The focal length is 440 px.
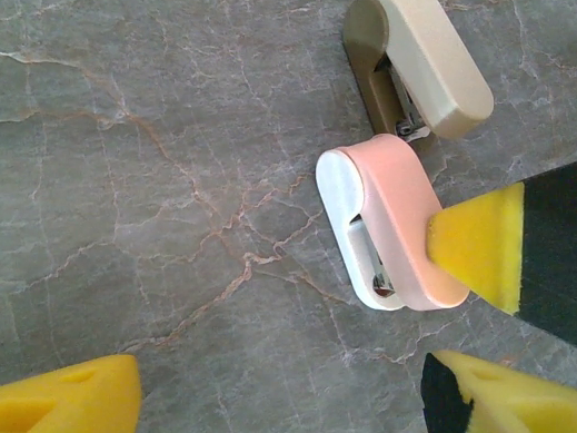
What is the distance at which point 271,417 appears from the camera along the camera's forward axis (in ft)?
0.500

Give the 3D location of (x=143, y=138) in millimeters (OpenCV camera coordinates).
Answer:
(-49, -26, 146)

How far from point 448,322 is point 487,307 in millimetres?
24

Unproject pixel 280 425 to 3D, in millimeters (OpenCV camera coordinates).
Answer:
(-3, 73, 153)

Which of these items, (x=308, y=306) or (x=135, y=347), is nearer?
(x=135, y=347)

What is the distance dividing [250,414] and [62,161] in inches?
4.10

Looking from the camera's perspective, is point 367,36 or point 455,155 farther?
point 455,155

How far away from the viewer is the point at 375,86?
0.180 m

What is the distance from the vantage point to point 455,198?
7.95 inches

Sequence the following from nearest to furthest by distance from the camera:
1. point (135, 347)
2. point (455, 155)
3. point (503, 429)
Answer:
point (503, 429) < point (135, 347) < point (455, 155)

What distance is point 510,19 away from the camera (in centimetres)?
23.6

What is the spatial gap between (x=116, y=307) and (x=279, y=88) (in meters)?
0.100

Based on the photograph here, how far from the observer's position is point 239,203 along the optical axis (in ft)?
0.518

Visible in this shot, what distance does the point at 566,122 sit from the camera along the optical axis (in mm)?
244

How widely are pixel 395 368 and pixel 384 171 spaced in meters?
0.082

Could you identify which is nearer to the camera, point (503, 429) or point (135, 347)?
point (503, 429)

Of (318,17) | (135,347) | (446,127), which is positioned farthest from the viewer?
(318,17)

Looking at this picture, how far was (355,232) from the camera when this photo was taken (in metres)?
0.163

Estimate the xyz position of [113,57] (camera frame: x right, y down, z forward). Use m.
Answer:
(-0.059, -0.054, 0.146)

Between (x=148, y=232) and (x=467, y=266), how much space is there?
0.099 metres

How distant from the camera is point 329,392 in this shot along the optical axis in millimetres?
163

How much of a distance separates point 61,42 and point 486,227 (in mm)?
142

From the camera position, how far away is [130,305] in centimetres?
13.8
